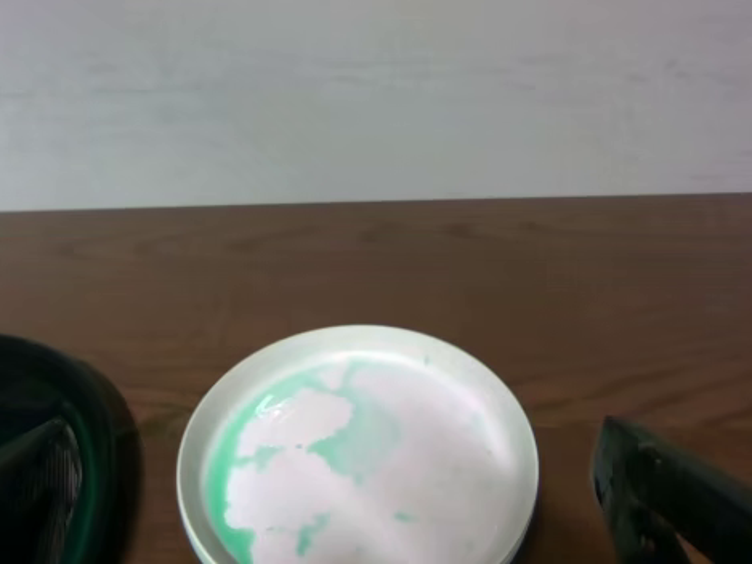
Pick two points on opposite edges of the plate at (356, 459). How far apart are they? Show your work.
Physical span ~ 18.6 cm
Opposite edges: (181, 444), (534, 444)
Span in the image = 534 - 181 = 353 px
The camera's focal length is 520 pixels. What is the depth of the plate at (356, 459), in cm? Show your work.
Distance from the camera = focal length * physical span / span in the image = 520 * 18.6 / 353 = 27.4 cm
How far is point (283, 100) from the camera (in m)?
0.566
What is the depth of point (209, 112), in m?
0.579
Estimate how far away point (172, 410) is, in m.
0.340
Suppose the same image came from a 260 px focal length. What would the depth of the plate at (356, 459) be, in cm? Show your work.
Distance from the camera = focal length * physical span / span in the image = 260 * 18.6 / 353 = 13.7 cm
